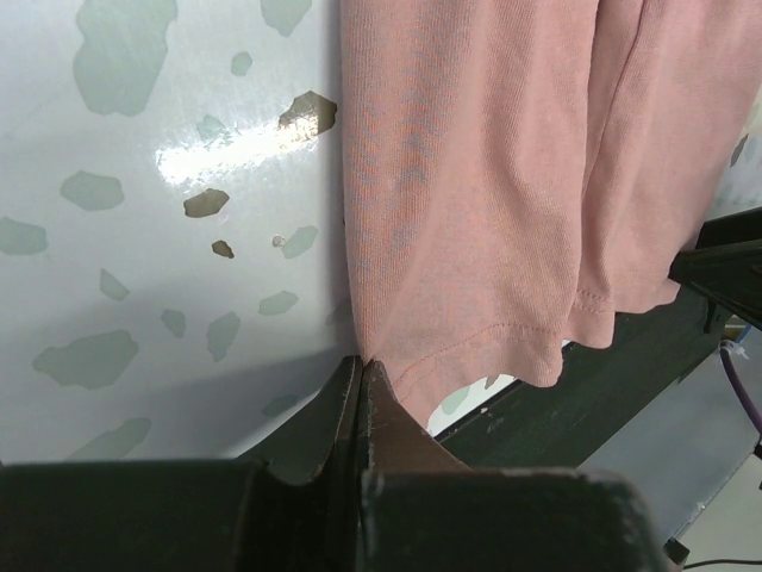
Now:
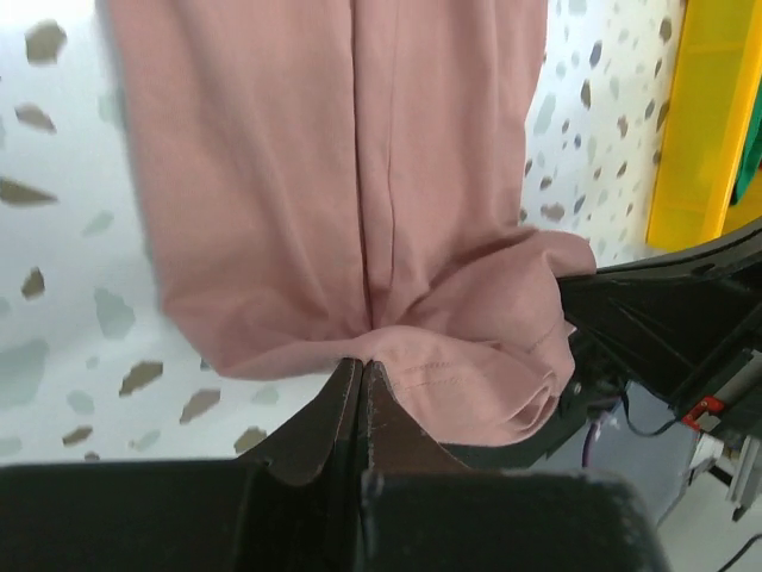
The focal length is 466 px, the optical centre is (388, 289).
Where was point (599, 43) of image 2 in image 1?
out of view
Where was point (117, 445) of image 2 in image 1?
[259, 237]
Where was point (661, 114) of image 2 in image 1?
out of view
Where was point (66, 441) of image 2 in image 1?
[188, 208]
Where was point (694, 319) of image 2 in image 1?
out of view
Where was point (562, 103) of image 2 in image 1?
out of view
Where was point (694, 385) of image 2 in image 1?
moved
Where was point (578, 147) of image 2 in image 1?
out of view
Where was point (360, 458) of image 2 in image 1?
on the gripper
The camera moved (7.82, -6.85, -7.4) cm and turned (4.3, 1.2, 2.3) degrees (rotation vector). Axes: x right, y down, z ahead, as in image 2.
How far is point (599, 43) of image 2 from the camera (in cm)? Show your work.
In image 1: out of view, so can't triangulate
Estimated depth: about 30.9 cm
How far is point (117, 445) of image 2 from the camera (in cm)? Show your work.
In image 1: (259, 237)
Lens distortion: small
With the camera's turn undone = (259, 237) rotated by (-4.3, -1.2, -2.3) degrees = (248, 277)
Shift in y = 277 - 445 = -168 px
Pixels from centre = 277 - 289 = -12 px
Depth = (focal length * move down - pixels from centre * move ahead) / shift = (466 * (-6.85) - (-12) * (-7.4)) / (-168) = (-3192.1 - 88.8) / (-168) = -3280.9 / (-168) = 19.5 cm
